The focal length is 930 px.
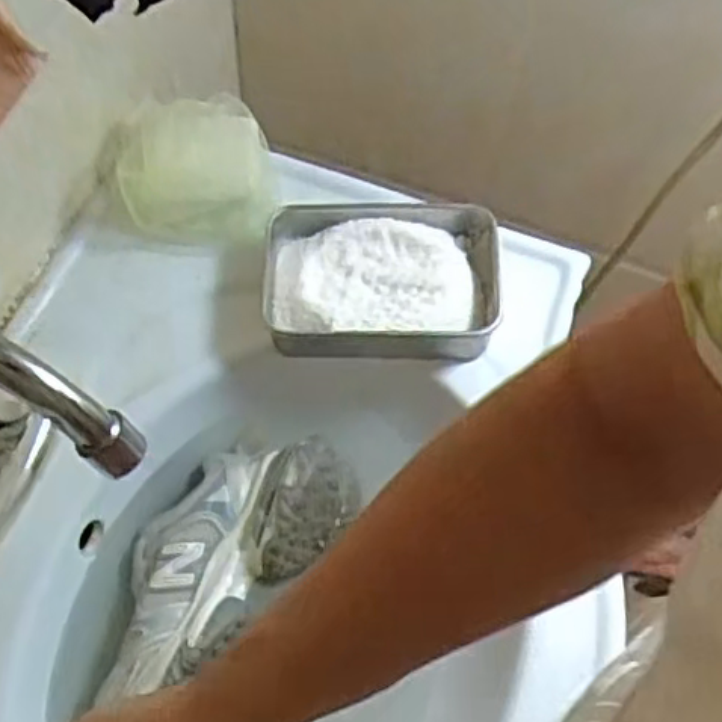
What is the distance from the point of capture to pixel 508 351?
59.7 cm

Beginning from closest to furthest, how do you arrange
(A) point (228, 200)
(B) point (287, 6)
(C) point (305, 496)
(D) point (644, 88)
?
(C) point (305, 496)
(A) point (228, 200)
(D) point (644, 88)
(B) point (287, 6)

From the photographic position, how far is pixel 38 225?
61.4 cm

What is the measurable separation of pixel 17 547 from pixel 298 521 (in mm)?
167

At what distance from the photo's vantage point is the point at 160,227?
0.622 m

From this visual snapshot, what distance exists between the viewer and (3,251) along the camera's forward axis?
1.963ft

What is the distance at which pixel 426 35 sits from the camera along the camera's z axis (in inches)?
30.24

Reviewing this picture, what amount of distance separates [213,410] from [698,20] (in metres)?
0.403

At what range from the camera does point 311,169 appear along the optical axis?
65.5 centimetres

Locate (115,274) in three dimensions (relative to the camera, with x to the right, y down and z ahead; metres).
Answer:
(-0.166, -0.058, 0.624)

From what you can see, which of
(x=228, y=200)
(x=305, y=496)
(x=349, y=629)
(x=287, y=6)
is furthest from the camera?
(x=287, y=6)

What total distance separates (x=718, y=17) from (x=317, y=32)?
31.2 centimetres

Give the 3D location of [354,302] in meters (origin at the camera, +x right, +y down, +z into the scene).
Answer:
(-0.005, -0.036, 0.585)

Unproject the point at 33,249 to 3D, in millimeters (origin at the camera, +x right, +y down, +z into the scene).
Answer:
(-218, -74, 615)

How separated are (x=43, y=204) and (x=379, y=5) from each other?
1.028 ft

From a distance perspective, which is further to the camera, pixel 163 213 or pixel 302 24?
pixel 302 24

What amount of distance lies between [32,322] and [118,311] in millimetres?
56

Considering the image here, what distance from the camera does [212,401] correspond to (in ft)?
1.954

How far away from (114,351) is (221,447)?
95 mm

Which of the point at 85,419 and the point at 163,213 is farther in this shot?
the point at 163,213

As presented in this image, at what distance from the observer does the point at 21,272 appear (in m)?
0.609

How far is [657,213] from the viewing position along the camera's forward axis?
0.703m
